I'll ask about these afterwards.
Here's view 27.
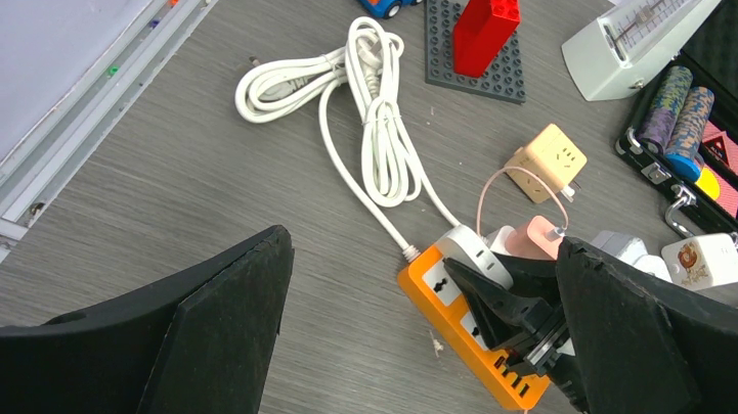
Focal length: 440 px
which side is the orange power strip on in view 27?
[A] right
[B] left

A

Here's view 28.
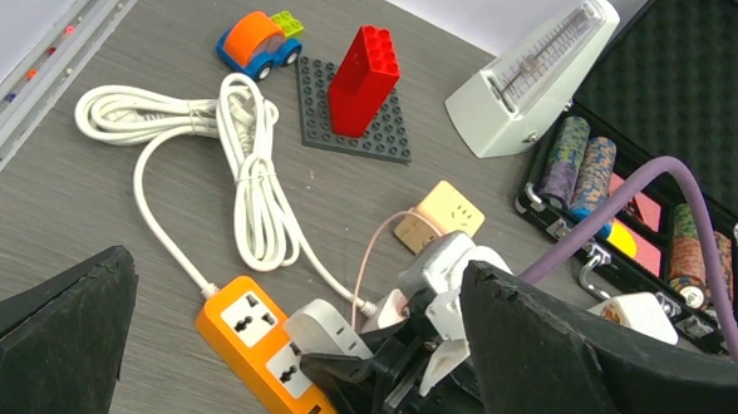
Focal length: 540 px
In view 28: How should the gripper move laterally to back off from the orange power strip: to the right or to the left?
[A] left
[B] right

B

